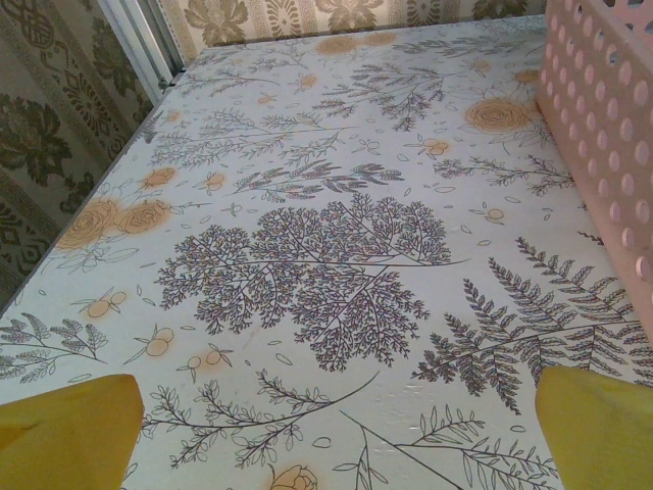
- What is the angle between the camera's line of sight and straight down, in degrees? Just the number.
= 42
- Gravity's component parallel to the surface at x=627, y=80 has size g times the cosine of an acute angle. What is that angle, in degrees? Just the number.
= 4
